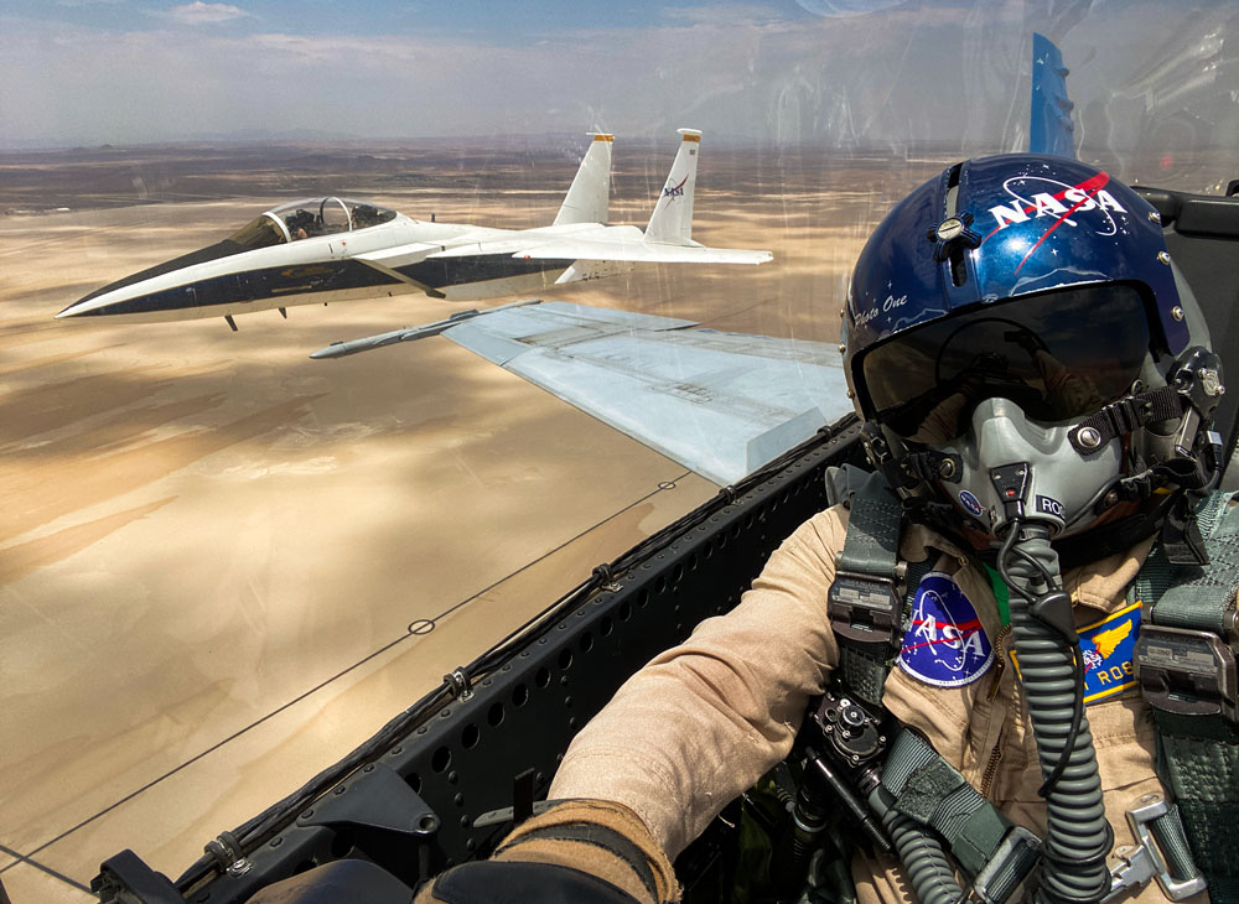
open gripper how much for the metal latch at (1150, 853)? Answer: 5 centimeters
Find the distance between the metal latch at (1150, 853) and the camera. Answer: 61 centimeters
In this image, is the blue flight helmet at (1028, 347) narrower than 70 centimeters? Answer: Yes
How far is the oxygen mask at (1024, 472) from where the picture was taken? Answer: 60 centimeters
